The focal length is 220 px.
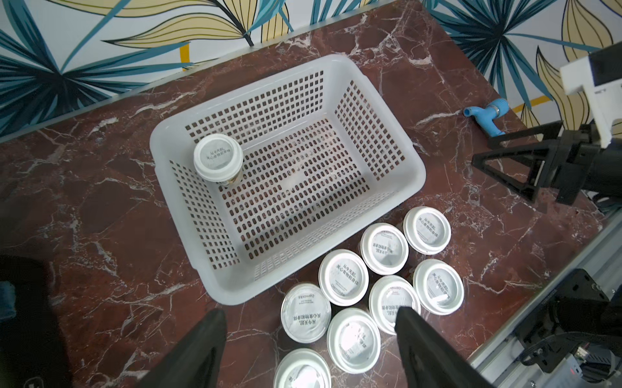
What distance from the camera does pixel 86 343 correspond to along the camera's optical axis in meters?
0.32

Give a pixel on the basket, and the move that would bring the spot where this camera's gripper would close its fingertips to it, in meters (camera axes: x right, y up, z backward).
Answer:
(208, 272), offset (-0.125, -0.040, -0.172)

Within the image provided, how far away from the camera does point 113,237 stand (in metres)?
0.36

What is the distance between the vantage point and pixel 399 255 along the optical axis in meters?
0.33

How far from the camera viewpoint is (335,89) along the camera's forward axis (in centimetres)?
41.9

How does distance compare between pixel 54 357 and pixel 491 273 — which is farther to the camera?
pixel 491 273

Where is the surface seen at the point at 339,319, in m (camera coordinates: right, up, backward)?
(0.040, -0.160, -0.294)

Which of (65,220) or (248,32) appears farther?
(248,32)

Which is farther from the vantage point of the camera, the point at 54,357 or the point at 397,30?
the point at 397,30

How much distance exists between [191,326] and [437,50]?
0.78m

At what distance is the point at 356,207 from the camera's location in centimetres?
38.9

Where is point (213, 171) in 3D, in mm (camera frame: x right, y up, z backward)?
(-141, 29, -317)

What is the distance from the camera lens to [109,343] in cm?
32.0

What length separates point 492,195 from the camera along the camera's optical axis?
18.16 inches

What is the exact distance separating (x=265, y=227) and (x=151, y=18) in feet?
1.31

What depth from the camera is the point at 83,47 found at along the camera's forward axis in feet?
1.20

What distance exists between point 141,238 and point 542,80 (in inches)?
35.89
